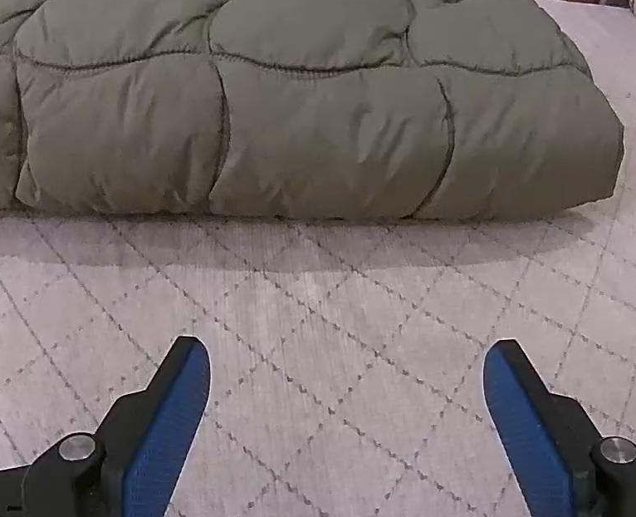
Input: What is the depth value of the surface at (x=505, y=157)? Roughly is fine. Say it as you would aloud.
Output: Twenty-two centimetres
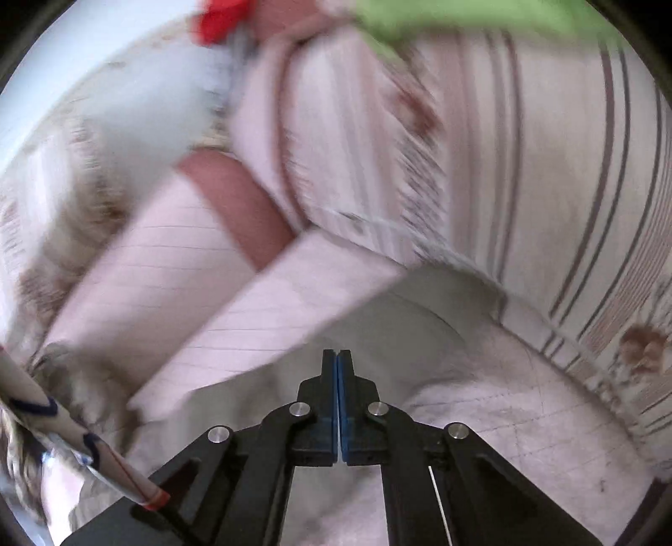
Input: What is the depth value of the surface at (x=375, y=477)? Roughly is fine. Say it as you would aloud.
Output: Twenty centimetres
